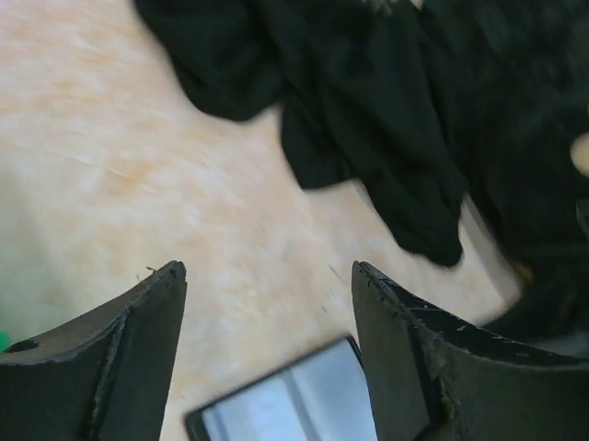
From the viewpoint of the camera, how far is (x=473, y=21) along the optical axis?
47.8 centimetres

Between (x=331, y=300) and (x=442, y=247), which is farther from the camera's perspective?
(x=442, y=247)

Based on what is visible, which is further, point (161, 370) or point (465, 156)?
point (465, 156)

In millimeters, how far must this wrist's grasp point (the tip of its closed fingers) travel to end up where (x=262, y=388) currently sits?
166

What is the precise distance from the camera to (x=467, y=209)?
0.53 m

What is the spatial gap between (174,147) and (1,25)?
0.18 metres

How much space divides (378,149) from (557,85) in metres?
0.20

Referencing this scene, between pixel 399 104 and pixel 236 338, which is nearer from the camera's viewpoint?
pixel 236 338

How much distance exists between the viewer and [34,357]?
0.06 m

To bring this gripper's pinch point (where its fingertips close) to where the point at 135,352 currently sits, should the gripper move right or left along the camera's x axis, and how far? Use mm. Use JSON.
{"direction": "left", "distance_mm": 27}

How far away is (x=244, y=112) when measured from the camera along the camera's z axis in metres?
0.39

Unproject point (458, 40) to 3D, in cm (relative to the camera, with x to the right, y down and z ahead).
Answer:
(19.8, -21.7, 49.1)

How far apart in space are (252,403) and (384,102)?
0.30 m

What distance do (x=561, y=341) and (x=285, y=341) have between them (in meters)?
0.18

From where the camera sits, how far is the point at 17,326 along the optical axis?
230 millimetres

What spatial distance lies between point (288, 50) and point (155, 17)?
14.0 centimetres

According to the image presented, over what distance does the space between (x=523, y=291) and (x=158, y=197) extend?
44.9cm

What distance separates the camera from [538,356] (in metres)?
0.07

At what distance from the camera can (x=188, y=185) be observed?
0.34m

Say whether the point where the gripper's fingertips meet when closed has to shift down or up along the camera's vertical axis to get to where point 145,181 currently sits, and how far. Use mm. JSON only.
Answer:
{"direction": "up", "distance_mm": 51}

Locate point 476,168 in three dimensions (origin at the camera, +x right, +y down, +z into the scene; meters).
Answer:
(0.227, -0.065, 0.514)

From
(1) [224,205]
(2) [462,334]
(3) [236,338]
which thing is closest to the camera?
(2) [462,334]

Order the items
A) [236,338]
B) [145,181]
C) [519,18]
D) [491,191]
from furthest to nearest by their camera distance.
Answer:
[491,191], [519,18], [145,181], [236,338]

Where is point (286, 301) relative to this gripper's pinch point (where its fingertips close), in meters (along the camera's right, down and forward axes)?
(0.003, 0.049, 0.186)

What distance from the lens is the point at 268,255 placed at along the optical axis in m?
0.35

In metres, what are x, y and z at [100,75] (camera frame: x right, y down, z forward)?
(-0.174, -0.130, 0.344)

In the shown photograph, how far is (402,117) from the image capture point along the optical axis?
0.41 meters
